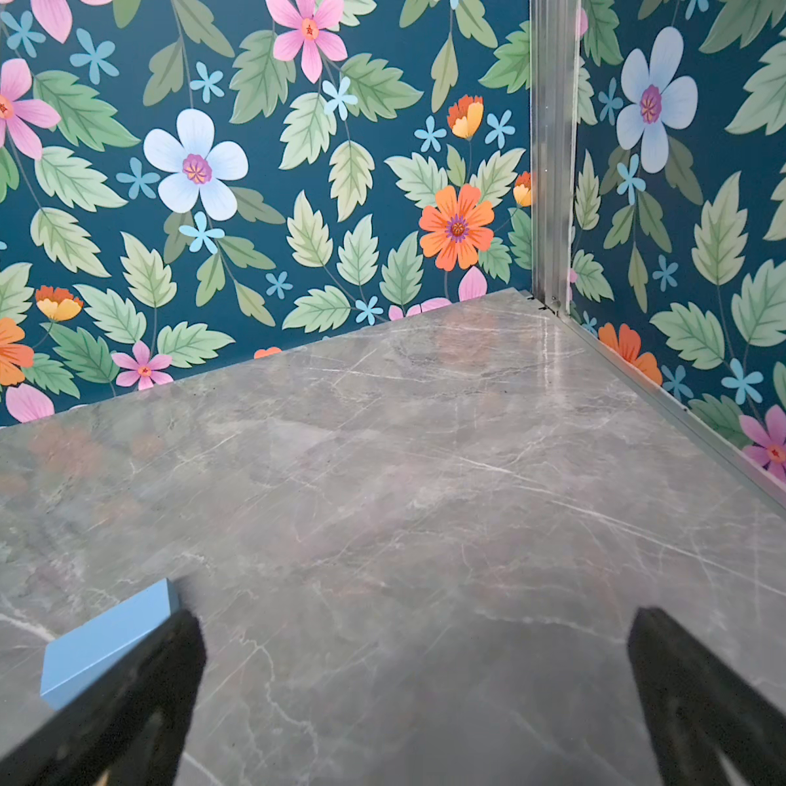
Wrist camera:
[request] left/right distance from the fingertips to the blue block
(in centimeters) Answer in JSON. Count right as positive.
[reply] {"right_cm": -16.3}
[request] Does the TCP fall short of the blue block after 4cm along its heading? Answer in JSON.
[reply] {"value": true}
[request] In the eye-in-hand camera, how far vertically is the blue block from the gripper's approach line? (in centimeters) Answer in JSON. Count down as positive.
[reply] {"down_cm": 12.5}
